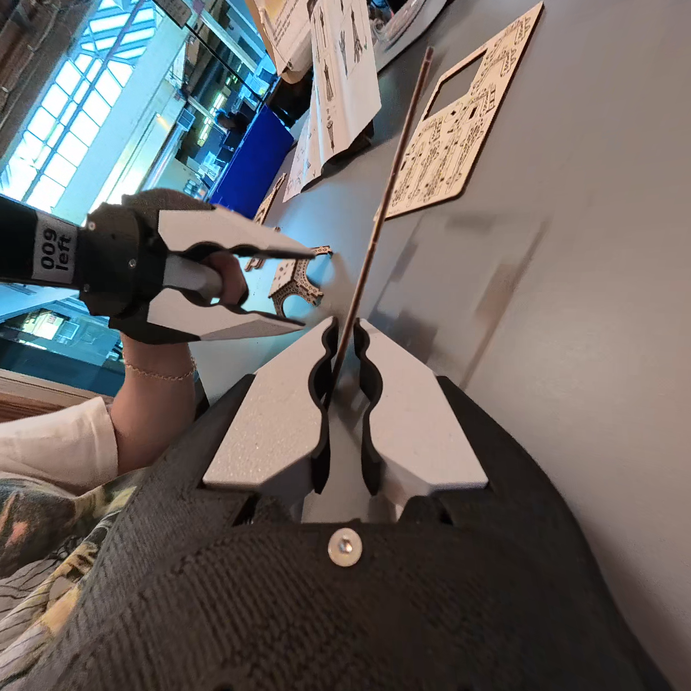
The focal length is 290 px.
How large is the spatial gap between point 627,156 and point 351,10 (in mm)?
331

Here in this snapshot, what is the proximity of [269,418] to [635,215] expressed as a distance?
154 mm

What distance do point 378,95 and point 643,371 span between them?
0.34 m

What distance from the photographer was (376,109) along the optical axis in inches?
11.93

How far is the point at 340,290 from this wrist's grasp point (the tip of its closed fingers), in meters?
0.11

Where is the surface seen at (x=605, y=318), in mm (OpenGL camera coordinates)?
(95, 10, -106)

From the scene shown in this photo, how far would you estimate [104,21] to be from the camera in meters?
4.25

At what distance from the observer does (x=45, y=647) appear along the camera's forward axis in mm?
186

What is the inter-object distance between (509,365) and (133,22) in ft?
24.29

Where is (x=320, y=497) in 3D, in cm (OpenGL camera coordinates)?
(-1.5, -9.1, -17.3)

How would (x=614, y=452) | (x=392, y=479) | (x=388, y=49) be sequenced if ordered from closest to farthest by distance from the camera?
(x=392, y=479) → (x=614, y=452) → (x=388, y=49)

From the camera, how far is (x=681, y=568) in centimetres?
7.2

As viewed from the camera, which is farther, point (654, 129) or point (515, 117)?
point (515, 117)

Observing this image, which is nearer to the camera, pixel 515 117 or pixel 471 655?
pixel 471 655

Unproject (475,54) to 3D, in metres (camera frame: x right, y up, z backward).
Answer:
(0.112, 0.252, -0.251)

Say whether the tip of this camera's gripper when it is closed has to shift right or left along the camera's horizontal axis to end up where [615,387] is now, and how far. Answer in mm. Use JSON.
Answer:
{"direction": "right", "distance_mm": 89}

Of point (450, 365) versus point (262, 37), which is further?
point (262, 37)

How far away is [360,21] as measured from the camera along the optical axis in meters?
0.29

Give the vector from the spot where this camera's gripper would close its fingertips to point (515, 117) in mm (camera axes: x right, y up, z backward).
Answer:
(108, 130, -31)

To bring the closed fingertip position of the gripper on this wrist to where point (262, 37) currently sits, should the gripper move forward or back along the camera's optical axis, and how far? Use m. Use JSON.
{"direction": "forward", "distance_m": 0.337}

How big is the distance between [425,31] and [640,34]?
351mm

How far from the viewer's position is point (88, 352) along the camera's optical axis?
16.375 ft

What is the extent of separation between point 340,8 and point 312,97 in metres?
0.14

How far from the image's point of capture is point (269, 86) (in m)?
4.98

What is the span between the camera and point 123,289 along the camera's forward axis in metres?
0.19

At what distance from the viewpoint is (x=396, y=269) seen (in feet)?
0.69

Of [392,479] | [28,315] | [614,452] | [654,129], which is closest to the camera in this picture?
[392,479]
